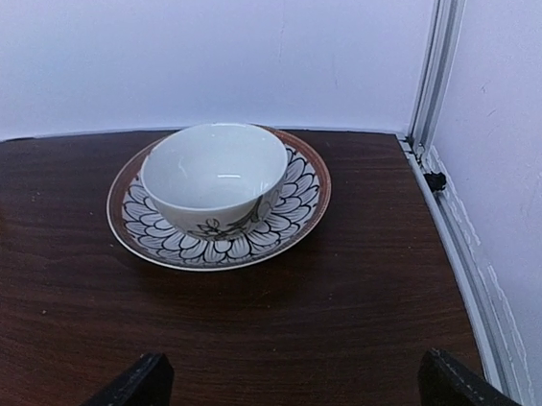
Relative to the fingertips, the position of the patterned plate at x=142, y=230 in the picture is higher.
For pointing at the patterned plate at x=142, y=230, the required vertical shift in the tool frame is down.
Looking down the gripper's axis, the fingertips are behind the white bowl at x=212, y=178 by 8.3 inches.
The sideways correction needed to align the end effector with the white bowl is 2.9 inches to the left.
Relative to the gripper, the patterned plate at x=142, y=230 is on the left.
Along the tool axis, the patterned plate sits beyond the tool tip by 6.6 inches.
